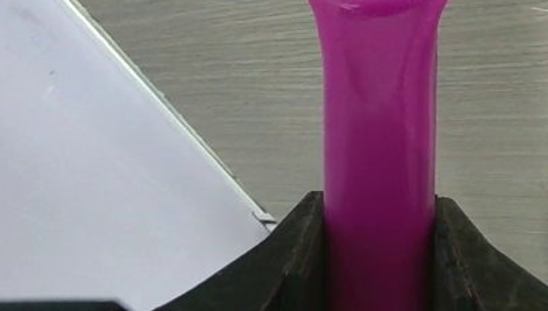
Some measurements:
What is the distance between the camera and the point at (201, 242), in m? Tell me briefly.

It's about 0.541 m away.

Farther one, the point at (120, 52) or the point at (466, 277)? Tell me briefly.

The point at (120, 52) is the farther one.

I wonder if the point at (352, 172) is further away from the camera than the point at (53, 26). Reply YES or NO.

NO

Depth reading at the point at (21, 94), in m? Tell me briefly.

0.408 m.

Can you tell how far the point at (147, 216) is from the camera, in m? Tell me briefly.

Around 0.493 m.

Estimate, in the real 3D scene, the distance from the point at (466, 277) to the point at (120, 52). Answer in m. Tell me briefly.

0.309 m or so.

